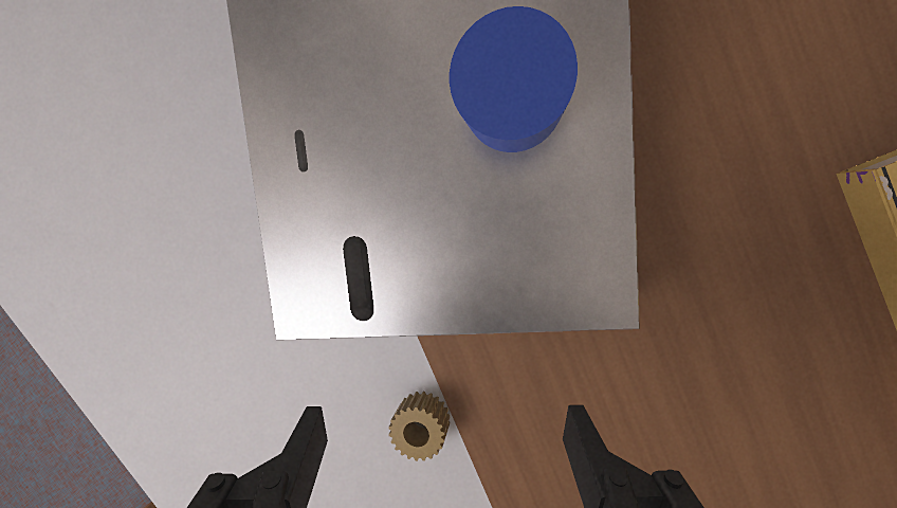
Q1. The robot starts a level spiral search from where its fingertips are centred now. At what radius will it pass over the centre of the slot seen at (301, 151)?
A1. Approx. 11.7 cm.

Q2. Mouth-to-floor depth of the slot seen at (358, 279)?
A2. Approx. 1.9 cm.

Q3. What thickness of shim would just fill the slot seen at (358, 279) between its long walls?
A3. Approx. 1.1 cm.

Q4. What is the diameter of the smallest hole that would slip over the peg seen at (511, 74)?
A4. Approx. 3.7 cm.

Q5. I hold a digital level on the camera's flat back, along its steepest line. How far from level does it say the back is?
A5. Approx. 13°.

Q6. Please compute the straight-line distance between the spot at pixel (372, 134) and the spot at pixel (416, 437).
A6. Approx. 15.2 cm.

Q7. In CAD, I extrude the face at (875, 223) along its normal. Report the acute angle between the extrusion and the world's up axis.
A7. Approx. 90°.

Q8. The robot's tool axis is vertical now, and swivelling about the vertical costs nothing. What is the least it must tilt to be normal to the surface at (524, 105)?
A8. Approx. 0°.

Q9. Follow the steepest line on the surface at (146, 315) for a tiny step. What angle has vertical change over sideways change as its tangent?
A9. Approx. 0°.

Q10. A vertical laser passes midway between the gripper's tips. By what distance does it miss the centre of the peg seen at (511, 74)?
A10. Approx. 11.4 cm.

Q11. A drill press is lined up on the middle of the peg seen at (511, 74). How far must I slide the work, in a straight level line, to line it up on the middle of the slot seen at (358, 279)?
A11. Approx. 9.5 cm.

